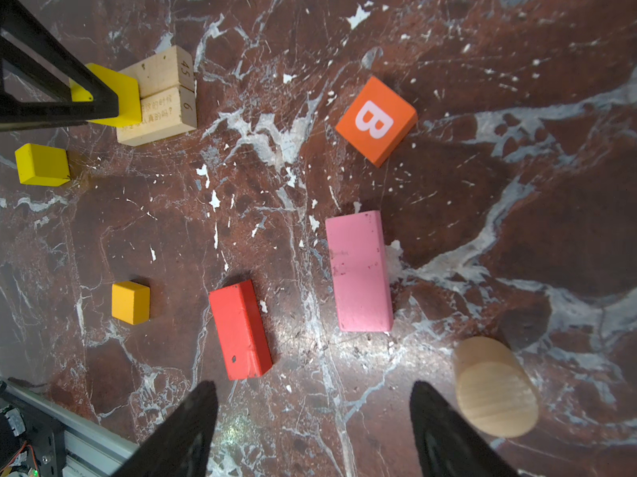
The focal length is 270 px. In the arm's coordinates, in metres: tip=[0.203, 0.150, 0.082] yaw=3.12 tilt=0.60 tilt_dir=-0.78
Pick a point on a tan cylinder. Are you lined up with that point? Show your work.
Tan cylinder: pixel (499, 398)
Going straight down, the gripper lands at: (356, 331)
Error right in the picture: about 0.063 m
Error up in the picture: about -0.011 m
Picture right, in the arm's axes = (cos(yaw), sin(yaw)) = (cos(3.12), sin(3.12)) = (-1.000, 0.022)
Picture up, in the arm's axes = (-sin(yaw), cos(yaw)) = (-0.022, -1.000)
Move = error right * picture right + error up * picture up = 0.063 * (-1.000, 0.022) + (-0.011) * (-0.022, -1.000) = (-0.063, 0.012) m
Goal = tip + move = (0.203, 0.150) + (-0.063, 0.012) = (0.140, 0.162) m
Length of the move = sqrt((-0.063)^2 + 0.012^2) = 0.064 m
Lined up (within 0.02 m)? 0.064 >= 0.02, so no
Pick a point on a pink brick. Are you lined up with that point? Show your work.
Pink brick: pixel (356, 235)
Going straight down, the gripper lands at: (356, 331)
Error right in the picture: about -0.001 m
Error up in the picture: about 0.049 m
Picture right, in the arm's axes = (cos(yaw), sin(yaw)) = (cos(3.12), sin(3.12)) = (-1.000, 0.022)
Picture up, in the arm's axes = (-sin(yaw), cos(yaw)) = (-0.022, -1.000)
Move = error right * picture right + error up * picture up = -0.001 * (-1.000, 0.022) + 0.049 * (-0.022, -1.000) = (0.000, -0.049) m
Goal = tip + move = (0.203, 0.150) + (0.000, -0.049) = (0.203, 0.101) m
Length of the move = sqrt(0.000^2 + (-0.049)^2) = 0.049 m
Lined up (within 0.02 m)? 0.049 >= 0.02, so no
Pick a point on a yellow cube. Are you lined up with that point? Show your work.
Yellow cube: pixel (42, 161)
Going straight down, the gripper lands at: (356, 331)
Error right in the picture: about -0.310 m
Error up in the picture: about 0.110 m
Picture right, in the arm's axes = (cos(yaw), sin(yaw)) = (cos(3.12), sin(3.12)) = (-1.000, 0.022)
Picture up, in the arm's axes = (-sin(yaw), cos(yaw)) = (-0.022, -1.000)
Move = error right * picture right + error up * picture up = -0.310 * (-1.000, 0.022) + 0.110 * (-0.022, -1.000) = (0.308, -0.117) m
Goal = tip + move = (0.203, 0.150) + (0.308, -0.117) = (0.511, 0.033) m
Length of the move = sqrt(0.308^2 + (-0.117)^2) = 0.329 m
Lined up (within 0.02 m)? 0.329 >= 0.02, so no
